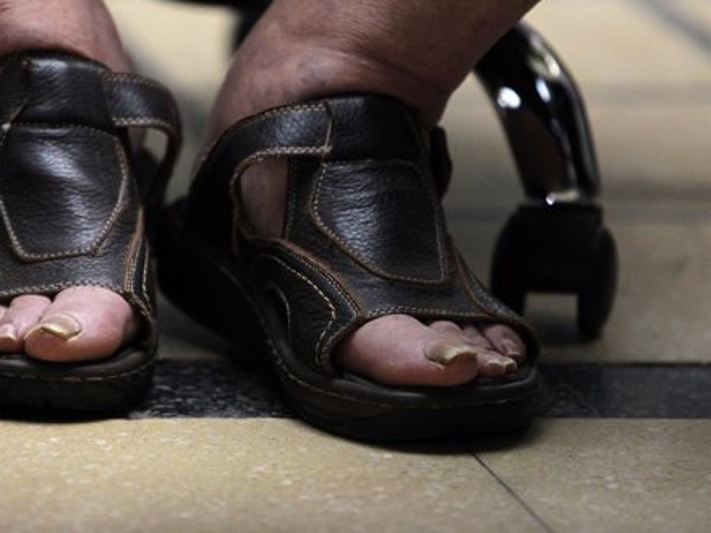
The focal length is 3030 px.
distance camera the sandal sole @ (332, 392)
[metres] ~1.31 m
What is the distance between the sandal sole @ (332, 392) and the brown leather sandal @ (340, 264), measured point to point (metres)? ~0.06 m
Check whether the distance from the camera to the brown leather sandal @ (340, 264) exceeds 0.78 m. Yes
